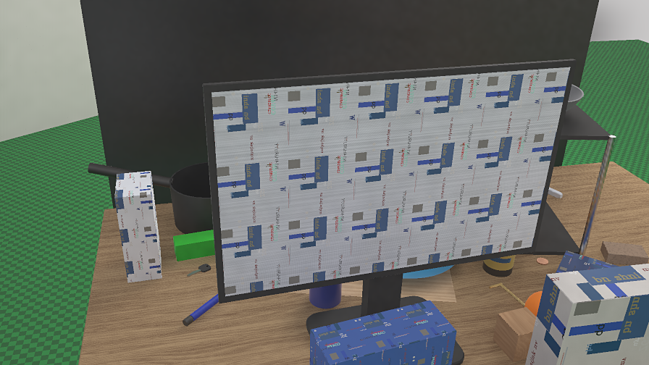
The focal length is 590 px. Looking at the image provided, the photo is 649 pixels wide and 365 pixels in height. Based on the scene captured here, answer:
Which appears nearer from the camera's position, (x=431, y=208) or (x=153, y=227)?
(x=431, y=208)

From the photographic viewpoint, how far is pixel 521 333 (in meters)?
0.893

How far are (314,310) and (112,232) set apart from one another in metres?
0.483

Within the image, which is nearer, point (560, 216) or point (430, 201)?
point (430, 201)

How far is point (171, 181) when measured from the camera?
1.230m

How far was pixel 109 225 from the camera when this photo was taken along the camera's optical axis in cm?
124.4

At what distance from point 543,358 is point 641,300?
0.465ft

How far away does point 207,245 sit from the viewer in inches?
44.90

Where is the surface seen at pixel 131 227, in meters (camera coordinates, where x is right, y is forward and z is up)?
(-0.333, 1.022, -0.077)

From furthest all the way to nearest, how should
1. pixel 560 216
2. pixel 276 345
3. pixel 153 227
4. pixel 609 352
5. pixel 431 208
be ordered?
pixel 560 216 > pixel 153 227 > pixel 276 345 > pixel 431 208 > pixel 609 352

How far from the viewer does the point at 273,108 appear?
0.714 m

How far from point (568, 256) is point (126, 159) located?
1049 millimetres

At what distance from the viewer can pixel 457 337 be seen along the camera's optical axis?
96.2 cm

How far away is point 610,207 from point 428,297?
0.585m

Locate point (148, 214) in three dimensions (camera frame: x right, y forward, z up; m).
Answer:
(-0.303, 1.019, -0.054)

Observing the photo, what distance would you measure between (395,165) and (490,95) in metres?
0.158

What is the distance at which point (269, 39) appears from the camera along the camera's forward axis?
1.438 m

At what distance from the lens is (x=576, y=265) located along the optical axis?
3.683 feet

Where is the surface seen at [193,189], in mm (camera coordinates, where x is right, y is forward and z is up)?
(-291, 1317, -15)

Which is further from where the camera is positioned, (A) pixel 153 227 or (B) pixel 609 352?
(A) pixel 153 227

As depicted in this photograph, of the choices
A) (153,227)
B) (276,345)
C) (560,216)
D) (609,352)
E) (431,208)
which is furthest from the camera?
(560,216)

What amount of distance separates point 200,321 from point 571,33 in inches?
50.10

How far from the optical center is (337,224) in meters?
0.817
